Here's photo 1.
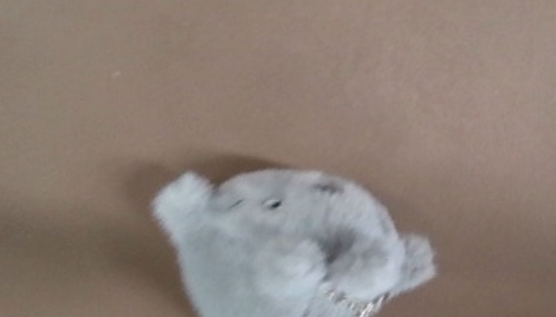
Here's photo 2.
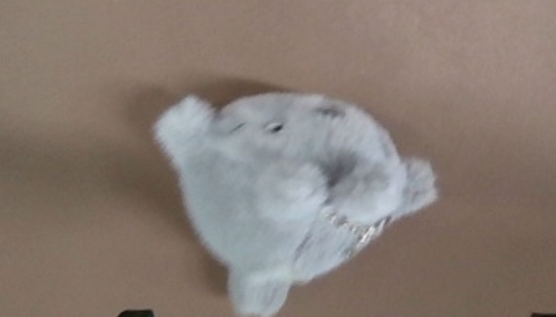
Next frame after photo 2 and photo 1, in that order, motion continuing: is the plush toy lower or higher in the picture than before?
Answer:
lower
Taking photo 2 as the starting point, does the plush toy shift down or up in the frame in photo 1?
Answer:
down
